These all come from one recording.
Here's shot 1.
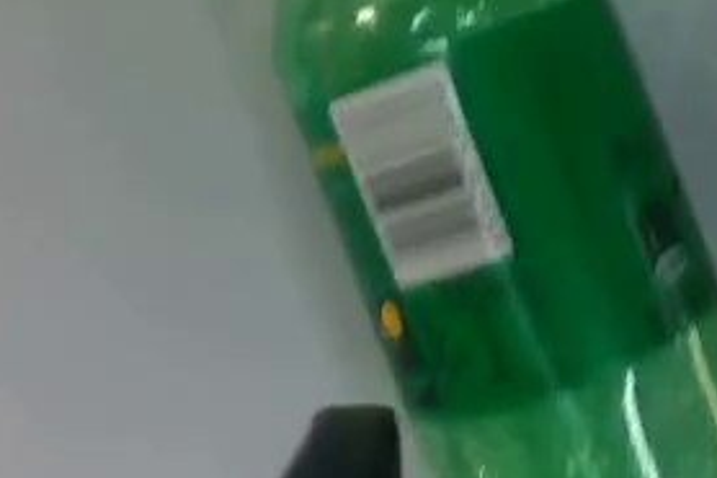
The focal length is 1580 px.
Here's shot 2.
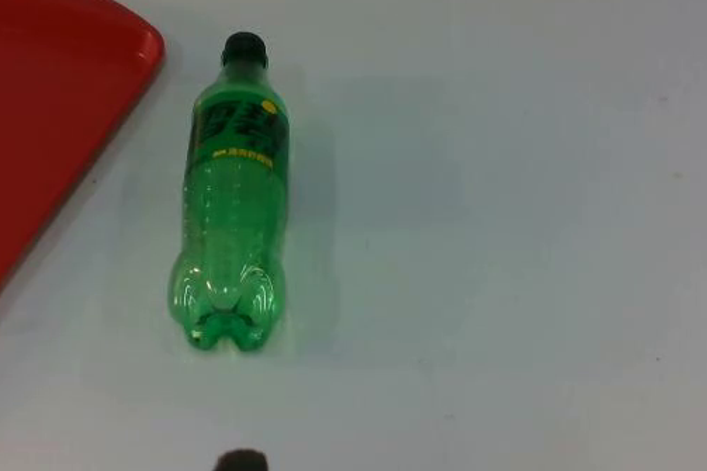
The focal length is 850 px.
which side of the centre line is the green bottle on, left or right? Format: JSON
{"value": "left"}

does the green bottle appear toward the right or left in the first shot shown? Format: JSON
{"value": "right"}

